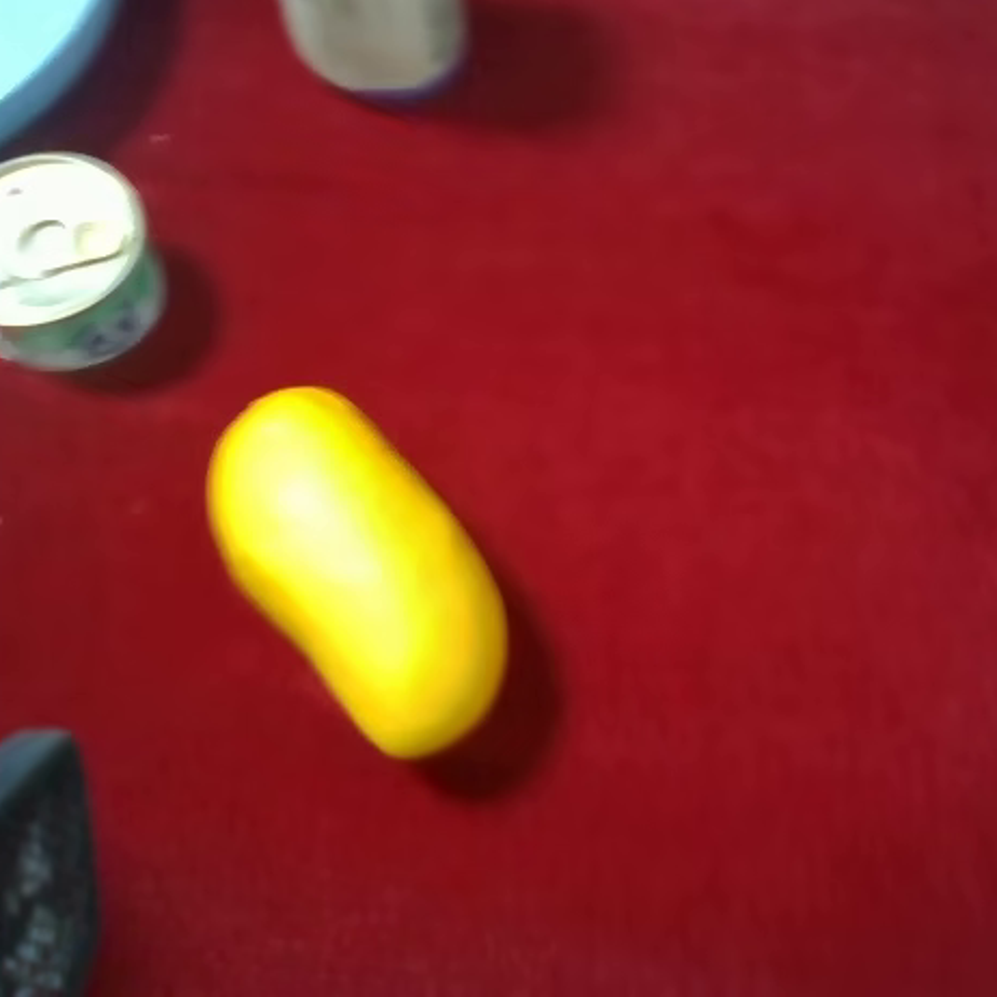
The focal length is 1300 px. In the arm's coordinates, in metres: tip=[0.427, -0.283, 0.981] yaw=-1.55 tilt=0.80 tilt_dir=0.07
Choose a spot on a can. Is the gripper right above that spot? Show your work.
Can: pixel (39, 253)
Where the gripper would land: (622, 973)
Offset right in the picture ≈ -0.181 m
Offset up in the picture ≈ 0.218 m
Picture right, in the arm's axes = (cos(yaw), sin(yaw)) = (cos(-1.55), sin(-1.55)) = (0.021, -1.000)
Picture up, in the arm's axes = (-sin(yaw), cos(yaw)) = (1.000, 0.021)
Move = offset right × picture right + offset up × picture up = -0.181 × (0.021, -1.000) + 0.218 × (1.000, 0.021) = (0.214, 0.186) m
Goal = tip + move = (0.427, -0.283) + (0.214, 0.186) = (0.641, -0.097) m
Distance to move = √(0.214² + 0.186²) = 0.284 m
Lined up (within 0.02 m)? 0.284 ≥ 0.02, so no
